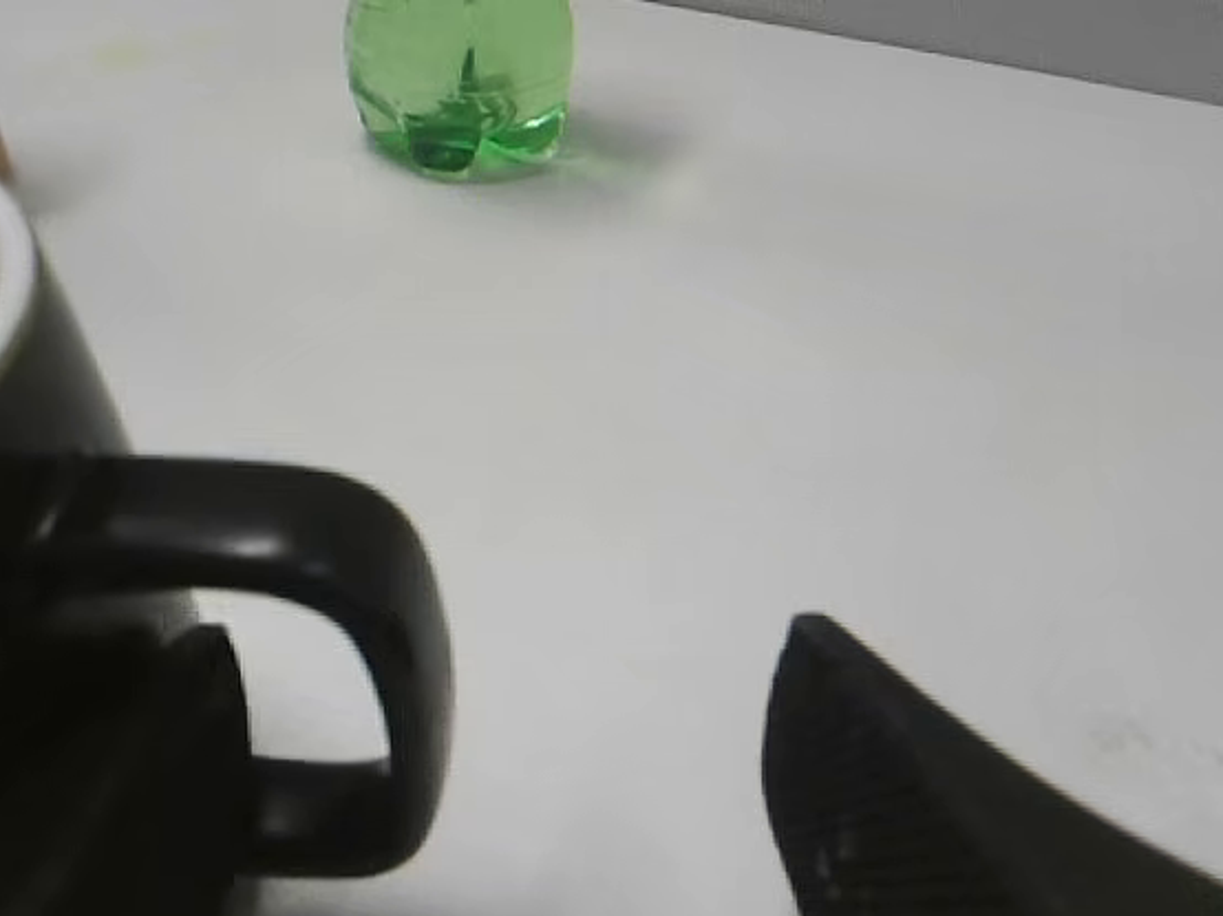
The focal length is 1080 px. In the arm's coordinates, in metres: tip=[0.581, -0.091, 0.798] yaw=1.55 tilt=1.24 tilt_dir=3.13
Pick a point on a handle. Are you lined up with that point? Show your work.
Handle: pixel (365, 599)
Spot straight below the gripper: (510, 867)
Error right in the picture ≈ -0.013 m
Error up in the picture ≈ -0.008 m (measured parallel to the ground, though from here the point appears above the landing spot)
Picture right, in the arm's axes = (cos(yaw), sin(yaw)) = (cos(1.55), sin(1.55)) = (0.021, 1.000)
Picture up, in the arm's axes = (-sin(yaw), cos(yaw)) = (-1.000, 0.021)
Move = error right * picture right + error up * picture up = -0.013 * (0.021, 1.000) + (-0.008) * (-1.000, 0.021) = (0.008, -0.013) m
Target = tip + move = (0.581, -0.091) + (0.008, -0.013) = (0.589, -0.104) m
Length of the move = sqrt(0.008^2 + (-0.013)^2) = 0.015 m
Lined up (within 0.02 m)? 0.015 < 0.02, so yes
